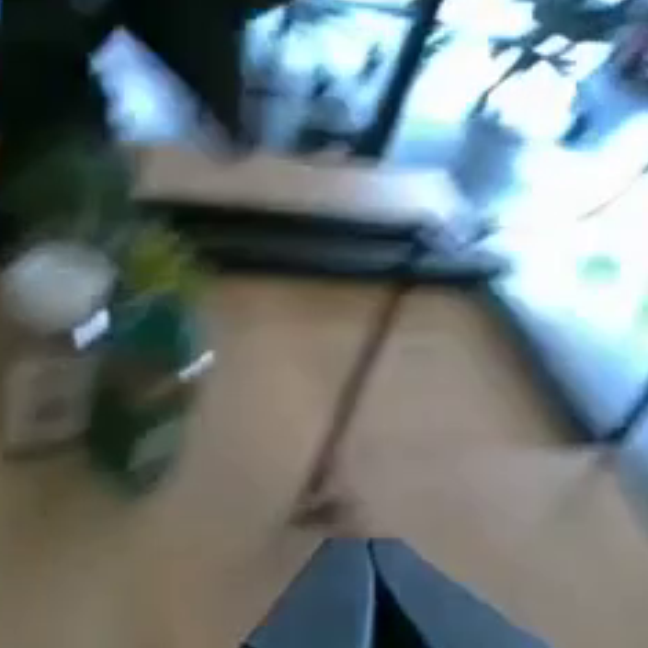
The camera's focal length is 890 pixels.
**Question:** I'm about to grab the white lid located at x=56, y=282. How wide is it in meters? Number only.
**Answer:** 0.053

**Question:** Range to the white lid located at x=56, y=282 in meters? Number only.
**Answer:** 0.433

